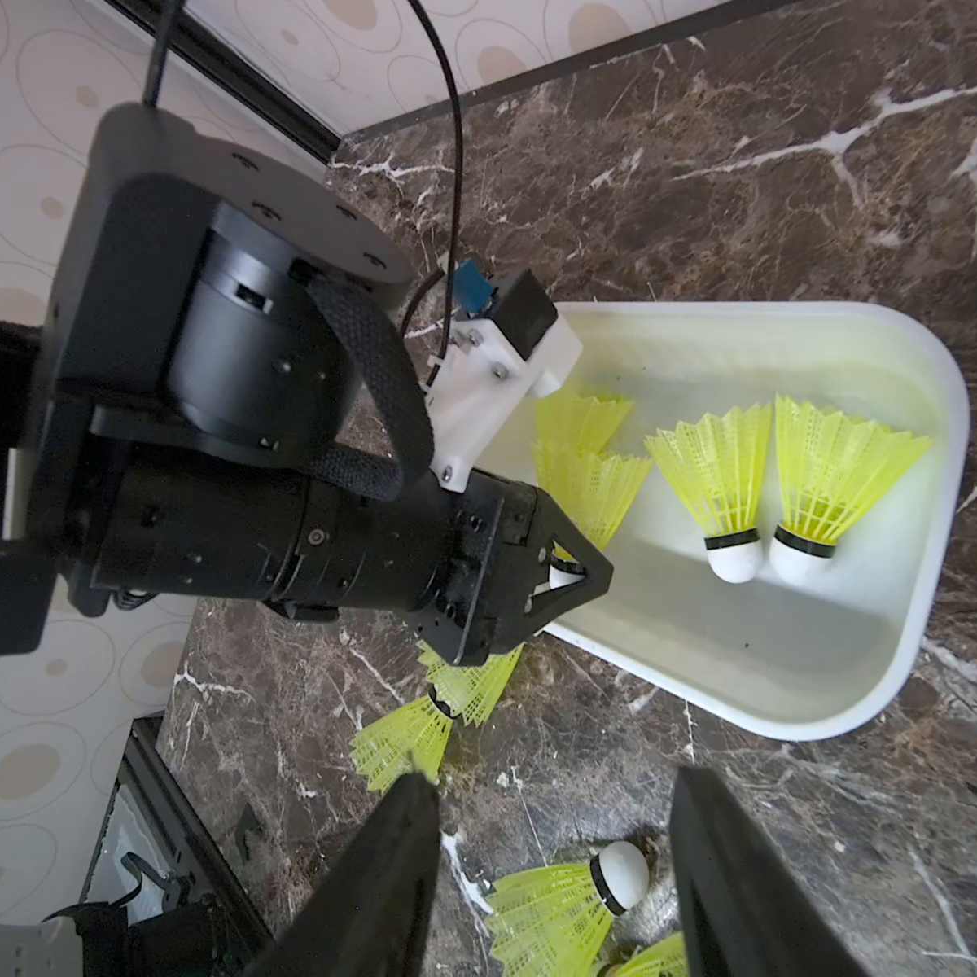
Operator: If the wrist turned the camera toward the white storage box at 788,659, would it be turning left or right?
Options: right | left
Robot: right
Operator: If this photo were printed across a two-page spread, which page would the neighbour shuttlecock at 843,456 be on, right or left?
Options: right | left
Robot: right
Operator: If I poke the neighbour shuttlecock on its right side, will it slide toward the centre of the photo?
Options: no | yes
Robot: yes
